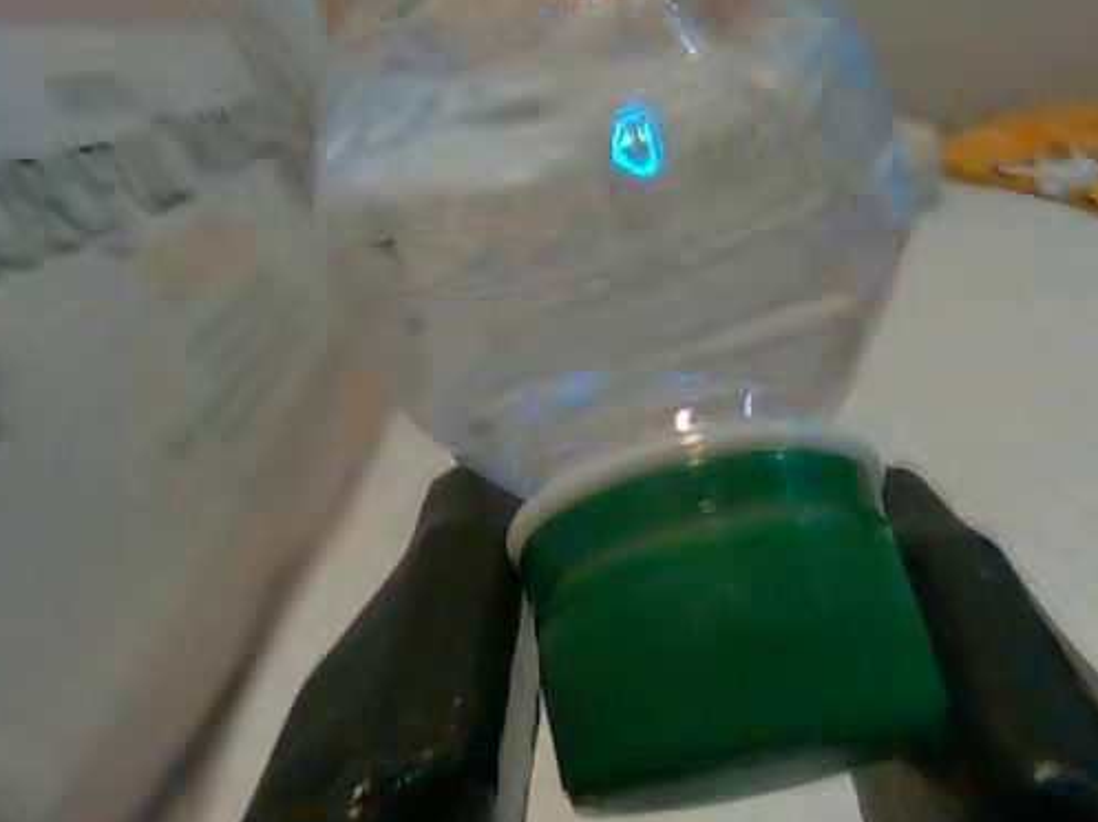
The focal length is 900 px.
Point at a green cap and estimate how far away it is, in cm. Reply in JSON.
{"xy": [730, 628], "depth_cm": 6.1}
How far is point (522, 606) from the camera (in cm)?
7.3
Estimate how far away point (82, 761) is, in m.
0.337
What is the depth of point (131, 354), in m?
0.453
